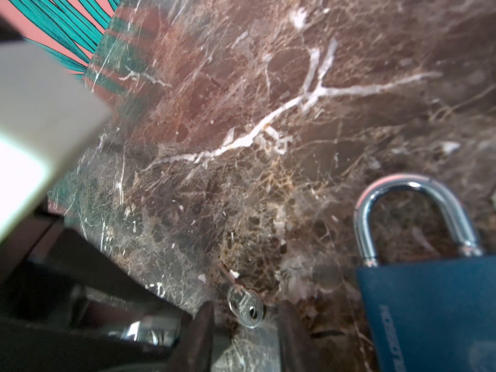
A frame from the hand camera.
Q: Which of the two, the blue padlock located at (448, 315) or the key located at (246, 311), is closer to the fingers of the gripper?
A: the key
